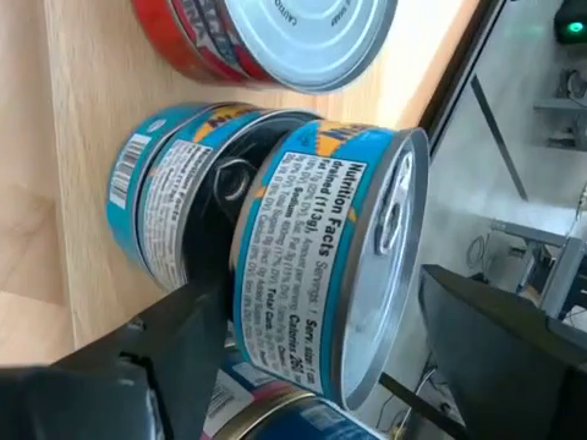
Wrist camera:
hand lateral shift for the blue-labelled tin @ column 317, row 256: 0.002 m left
remaining stroke from the gripper tips to the red tin @ column 245, row 31: 0.035 m
TCP vertical move in camera frame for the red tin @ column 245, row 31: Up
